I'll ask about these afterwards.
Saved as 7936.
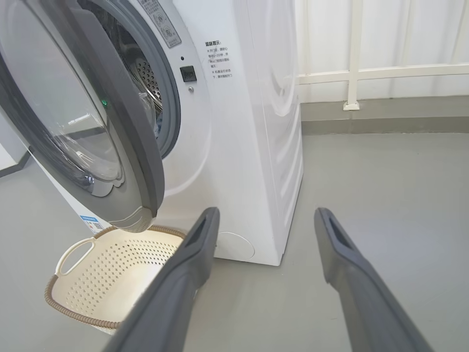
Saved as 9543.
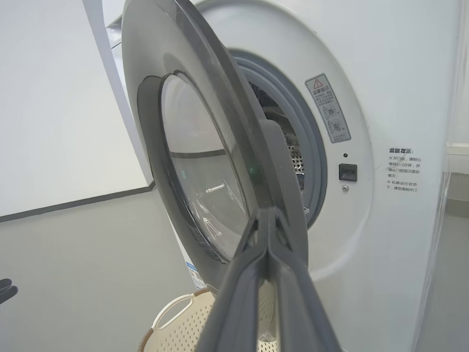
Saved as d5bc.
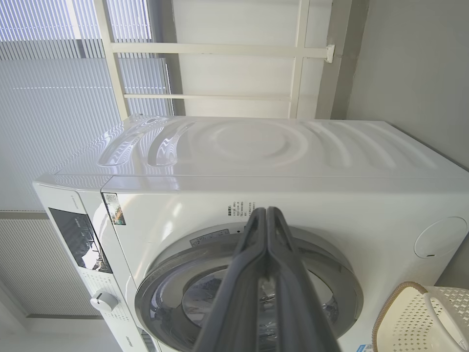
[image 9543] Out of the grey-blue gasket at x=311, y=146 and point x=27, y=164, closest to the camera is the grey-blue gasket at x=311, y=146.
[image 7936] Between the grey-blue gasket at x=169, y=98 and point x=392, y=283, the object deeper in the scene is point x=392, y=283.
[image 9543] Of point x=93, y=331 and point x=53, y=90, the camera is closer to point x=93, y=331.
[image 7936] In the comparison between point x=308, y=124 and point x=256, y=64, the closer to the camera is point x=256, y=64.
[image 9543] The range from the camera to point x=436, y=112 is 19.1 cm.
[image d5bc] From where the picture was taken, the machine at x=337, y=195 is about 37.2 cm away.
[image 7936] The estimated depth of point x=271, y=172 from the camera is 45.0 cm.
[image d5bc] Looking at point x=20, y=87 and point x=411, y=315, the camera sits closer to point x=411, y=315.
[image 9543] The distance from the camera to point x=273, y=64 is 29.9 cm.
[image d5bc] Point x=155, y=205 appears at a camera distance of 40.0 cm.
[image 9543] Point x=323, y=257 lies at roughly 35.5 cm from the camera.
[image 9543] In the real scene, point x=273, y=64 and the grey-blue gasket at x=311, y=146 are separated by 11.7 cm, point to point.
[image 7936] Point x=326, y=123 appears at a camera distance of 101.7 cm.
